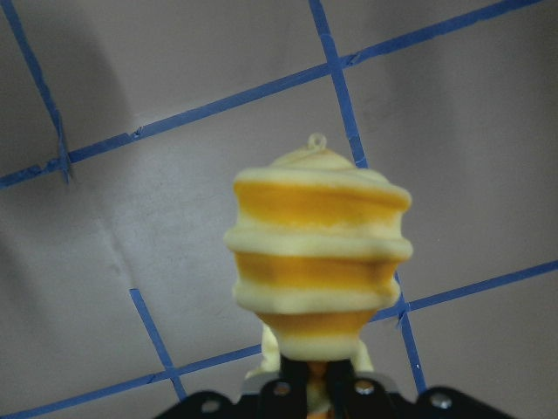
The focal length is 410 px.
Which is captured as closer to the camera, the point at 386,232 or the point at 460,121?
the point at 386,232

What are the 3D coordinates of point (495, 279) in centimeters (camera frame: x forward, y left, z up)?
(39.2, -20.8, -6.8)

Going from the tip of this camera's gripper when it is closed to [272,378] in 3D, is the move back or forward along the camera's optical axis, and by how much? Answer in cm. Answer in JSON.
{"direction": "back", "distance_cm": 3.6}

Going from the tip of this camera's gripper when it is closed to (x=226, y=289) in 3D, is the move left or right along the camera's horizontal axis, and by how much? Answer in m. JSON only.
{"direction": "left", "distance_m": 0.065}

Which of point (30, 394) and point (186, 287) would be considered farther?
point (30, 394)

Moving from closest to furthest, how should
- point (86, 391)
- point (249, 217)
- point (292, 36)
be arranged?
point (249, 217), point (292, 36), point (86, 391)

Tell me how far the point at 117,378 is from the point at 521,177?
0.45 m

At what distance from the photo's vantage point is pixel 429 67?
0.34m

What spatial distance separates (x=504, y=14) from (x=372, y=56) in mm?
111

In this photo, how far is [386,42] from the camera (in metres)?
0.34

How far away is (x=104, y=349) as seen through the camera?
420mm

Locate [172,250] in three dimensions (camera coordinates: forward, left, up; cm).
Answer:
(38.9, 10.4, -4.0)

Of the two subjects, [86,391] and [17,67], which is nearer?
[17,67]

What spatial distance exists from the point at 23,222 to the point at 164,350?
185mm

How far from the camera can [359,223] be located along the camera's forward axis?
12.5 centimetres

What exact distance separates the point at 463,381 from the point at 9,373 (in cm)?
48.1

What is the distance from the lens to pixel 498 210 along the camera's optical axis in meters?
0.37

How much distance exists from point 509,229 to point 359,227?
317mm

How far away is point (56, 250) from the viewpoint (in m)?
0.39

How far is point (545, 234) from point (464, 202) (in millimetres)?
86

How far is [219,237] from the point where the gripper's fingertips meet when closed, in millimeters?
237

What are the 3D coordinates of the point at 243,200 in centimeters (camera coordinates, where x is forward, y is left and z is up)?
(12.4, 1.1, 0.3)

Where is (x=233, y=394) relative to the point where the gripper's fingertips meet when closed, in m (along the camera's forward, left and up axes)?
(0.272, 0.063, -0.140)

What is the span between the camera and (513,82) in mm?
345

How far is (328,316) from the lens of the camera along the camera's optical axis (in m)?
0.12

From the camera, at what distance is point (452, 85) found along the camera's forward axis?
0.35m

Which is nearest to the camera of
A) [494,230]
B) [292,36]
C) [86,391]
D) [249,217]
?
[249,217]
